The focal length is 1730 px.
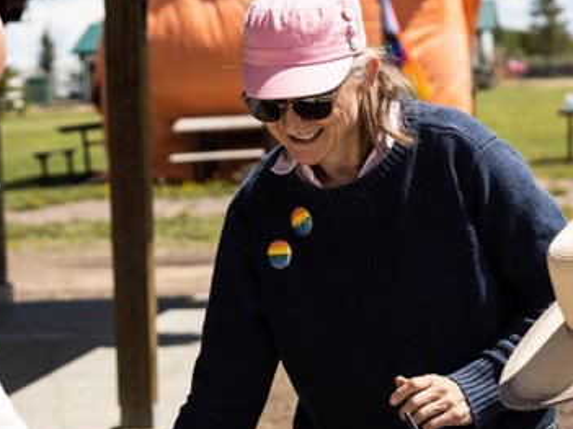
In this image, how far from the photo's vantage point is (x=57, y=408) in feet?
32.7

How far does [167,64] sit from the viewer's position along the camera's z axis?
2668 centimetres

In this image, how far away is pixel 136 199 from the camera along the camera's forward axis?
9067mm

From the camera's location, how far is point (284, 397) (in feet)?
36.7

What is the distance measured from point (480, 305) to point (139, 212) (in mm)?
5594

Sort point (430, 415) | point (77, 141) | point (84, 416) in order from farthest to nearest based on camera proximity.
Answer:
1. point (77, 141)
2. point (84, 416)
3. point (430, 415)

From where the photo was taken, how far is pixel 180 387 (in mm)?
10359

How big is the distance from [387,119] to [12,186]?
2625cm

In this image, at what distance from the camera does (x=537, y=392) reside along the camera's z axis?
249 centimetres

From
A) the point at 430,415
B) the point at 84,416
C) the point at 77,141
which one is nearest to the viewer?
the point at 430,415

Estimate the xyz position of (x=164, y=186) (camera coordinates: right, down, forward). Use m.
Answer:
(-1.91, -0.43, 27.01)

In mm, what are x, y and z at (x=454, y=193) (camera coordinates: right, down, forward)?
(338, -42, 3552)

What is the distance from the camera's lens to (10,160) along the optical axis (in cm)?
3597

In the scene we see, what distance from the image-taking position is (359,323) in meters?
3.59

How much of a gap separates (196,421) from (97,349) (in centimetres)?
871

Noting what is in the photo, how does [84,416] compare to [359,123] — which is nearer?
[359,123]

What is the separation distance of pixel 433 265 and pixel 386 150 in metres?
0.25

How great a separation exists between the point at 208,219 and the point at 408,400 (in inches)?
722

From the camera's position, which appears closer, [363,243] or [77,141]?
[363,243]

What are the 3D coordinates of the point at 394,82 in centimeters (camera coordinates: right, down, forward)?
(22, -27, 363)

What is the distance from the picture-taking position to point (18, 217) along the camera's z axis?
2372 cm

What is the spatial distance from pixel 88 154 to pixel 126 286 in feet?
81.0
